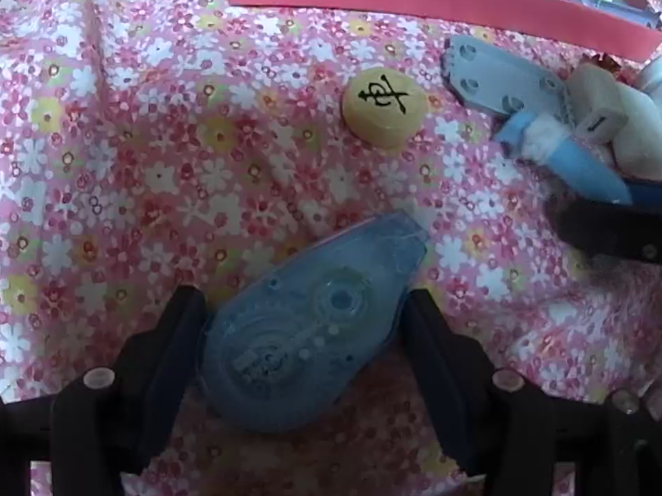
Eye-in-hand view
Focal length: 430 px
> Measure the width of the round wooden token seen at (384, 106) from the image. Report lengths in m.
About 0.030 meters.
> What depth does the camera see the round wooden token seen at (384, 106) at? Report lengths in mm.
Somewhere near 149 millimeters.
